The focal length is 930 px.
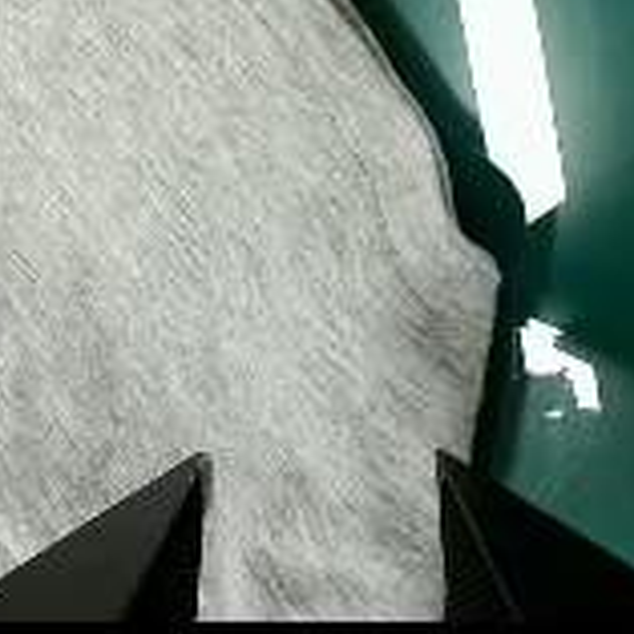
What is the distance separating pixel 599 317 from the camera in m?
0.175

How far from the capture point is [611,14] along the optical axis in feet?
0.509

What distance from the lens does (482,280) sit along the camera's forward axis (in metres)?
0.180

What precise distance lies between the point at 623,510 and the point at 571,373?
30 mm

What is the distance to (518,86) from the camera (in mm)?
167

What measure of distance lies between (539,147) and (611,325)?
1.40 inches

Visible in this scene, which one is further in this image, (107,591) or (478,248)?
(478,248)

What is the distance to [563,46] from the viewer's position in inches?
6.33

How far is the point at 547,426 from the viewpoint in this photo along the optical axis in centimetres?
18.8

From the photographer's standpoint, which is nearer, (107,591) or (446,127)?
(107,591)

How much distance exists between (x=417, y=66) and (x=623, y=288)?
56 mm

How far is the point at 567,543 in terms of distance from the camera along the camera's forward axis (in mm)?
131

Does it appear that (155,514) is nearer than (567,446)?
Yes

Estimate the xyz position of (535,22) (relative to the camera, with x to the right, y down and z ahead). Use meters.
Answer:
(0.037, -0.051, 0.162)

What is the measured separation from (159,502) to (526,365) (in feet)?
0.269

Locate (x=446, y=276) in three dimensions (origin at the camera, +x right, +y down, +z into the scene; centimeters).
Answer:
(2.5, -0.8, 18.4)

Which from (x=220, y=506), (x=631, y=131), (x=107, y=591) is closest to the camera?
(x=107, y=591)

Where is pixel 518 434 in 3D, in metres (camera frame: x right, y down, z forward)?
(0.041, 0.024, 0.192)

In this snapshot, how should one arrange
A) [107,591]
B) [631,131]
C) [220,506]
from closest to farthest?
[107,591], [631,131], [220,506]

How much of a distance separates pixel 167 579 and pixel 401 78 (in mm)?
102

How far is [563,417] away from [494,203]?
0.045 m

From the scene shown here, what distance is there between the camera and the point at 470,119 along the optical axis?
174mm

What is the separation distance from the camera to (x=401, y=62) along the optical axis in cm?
17.7
